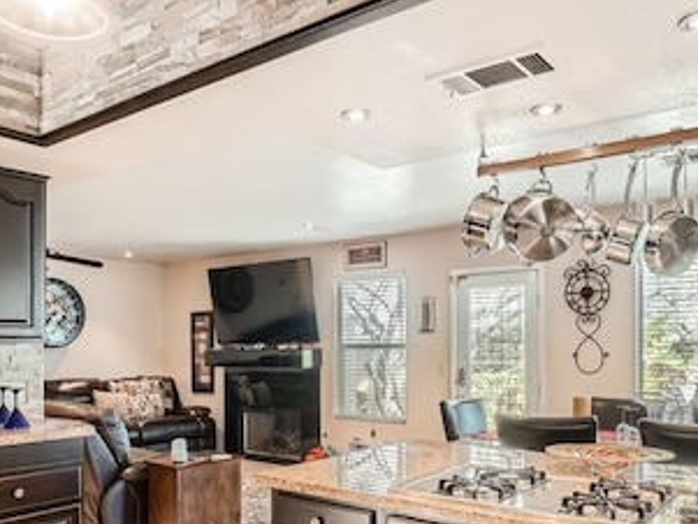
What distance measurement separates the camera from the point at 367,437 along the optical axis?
7.07 meters

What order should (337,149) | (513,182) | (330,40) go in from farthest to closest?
1. (513,182)
2. (337,149)
3. (330,40)

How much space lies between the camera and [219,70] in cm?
227

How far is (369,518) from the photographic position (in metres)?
2.05

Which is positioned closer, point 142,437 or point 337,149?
point 337,149

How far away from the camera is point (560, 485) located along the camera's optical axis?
2184mm

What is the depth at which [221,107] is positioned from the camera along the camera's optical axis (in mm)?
2599

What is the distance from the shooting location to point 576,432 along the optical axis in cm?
315

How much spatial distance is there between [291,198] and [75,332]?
4271mm

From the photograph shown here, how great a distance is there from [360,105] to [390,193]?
8.42 ft

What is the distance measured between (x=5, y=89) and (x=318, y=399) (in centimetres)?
529

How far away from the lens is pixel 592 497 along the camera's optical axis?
1.91m

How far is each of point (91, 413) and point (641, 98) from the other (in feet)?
14.9

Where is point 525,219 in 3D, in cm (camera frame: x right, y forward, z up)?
(75, 290, 17)

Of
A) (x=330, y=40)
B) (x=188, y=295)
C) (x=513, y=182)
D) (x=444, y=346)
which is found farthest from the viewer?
(x=188, y=295)

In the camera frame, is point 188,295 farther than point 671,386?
Yes

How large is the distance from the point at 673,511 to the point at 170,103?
215 centimetres

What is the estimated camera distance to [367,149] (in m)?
3.17

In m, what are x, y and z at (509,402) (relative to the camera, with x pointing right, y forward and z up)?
(1.49, 6.12, -1.33)

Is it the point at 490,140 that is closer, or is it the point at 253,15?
the point at 253,15

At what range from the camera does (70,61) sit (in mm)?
2871

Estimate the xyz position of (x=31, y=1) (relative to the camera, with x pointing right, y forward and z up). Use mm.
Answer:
(-778, 1687, 625)

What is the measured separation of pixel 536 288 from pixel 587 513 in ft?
14.6
